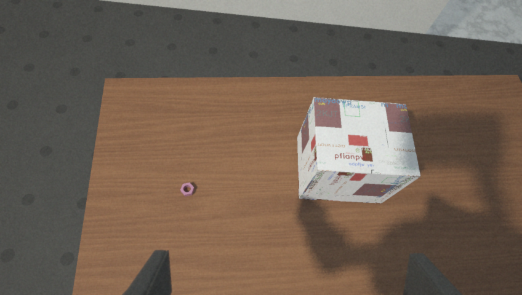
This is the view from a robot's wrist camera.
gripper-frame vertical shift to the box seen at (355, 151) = Up by 0.3 in.
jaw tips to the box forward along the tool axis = 4.7 in.
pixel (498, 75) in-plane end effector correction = Right by 9.9 in and up by 2.0 in.
